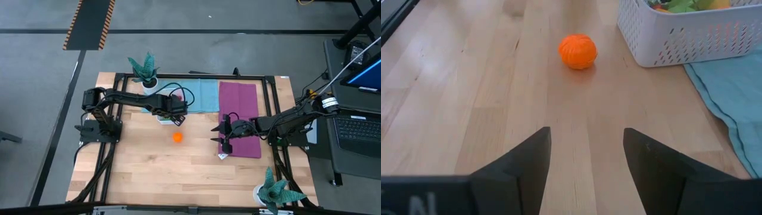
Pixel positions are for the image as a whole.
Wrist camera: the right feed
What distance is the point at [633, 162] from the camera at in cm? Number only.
9.4

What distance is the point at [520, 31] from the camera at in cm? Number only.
33.7

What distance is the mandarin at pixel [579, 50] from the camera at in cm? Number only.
25.4

